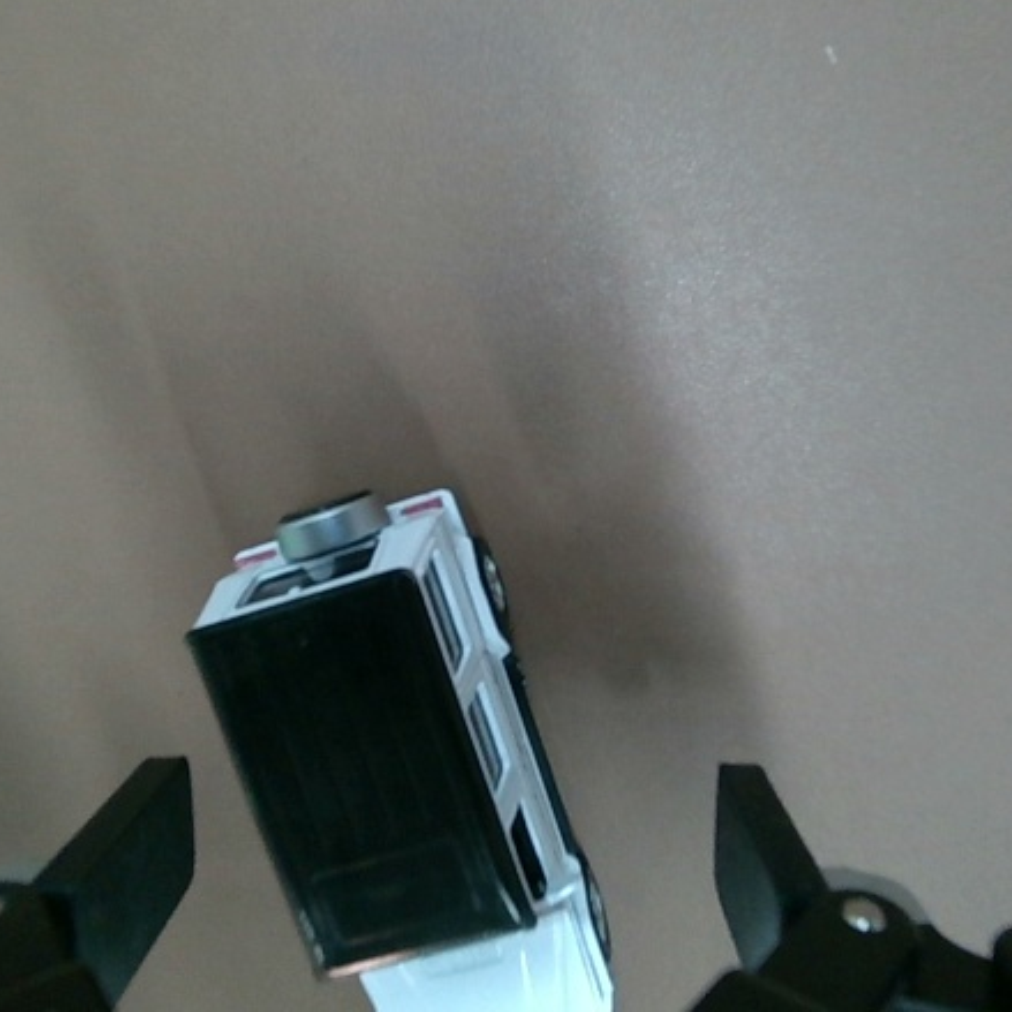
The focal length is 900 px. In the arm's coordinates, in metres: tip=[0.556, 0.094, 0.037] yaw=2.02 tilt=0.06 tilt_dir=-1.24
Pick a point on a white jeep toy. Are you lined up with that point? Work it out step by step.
White jeep toy: pixel (356, 655)
Going straight down, the gripper lands at: (463, 787)
Gap right in the picture ≈ -0.015 m
Gap up in the picture ≈ 0.032 m
Picture right, in the arm's axes = (cos(yaw), sin(yaw)) = (cos(2.02), sin(2.02)) = (-0.434, 0.901)
Picture up, in the arm's axes = (-sin(yaw), cos(yaw)) = (-0.901, -0.434)
Move = gap right * picture right + gap up * picture up = -0.015 * (-0.434, 0.901) + 0.032 * (-0.901, -0.434) = (-0.022, -0.027) m
Goal = tip + move = (0.556, 0.094) + (-0.022, -0.027) = (0.534, 0.067) m
Distance to move = sqrt((-0.022)^2 + (-0.027)^2) = 0.035 m
Lined up (within 0.02 m)? 0.035 >= 0.02, so no
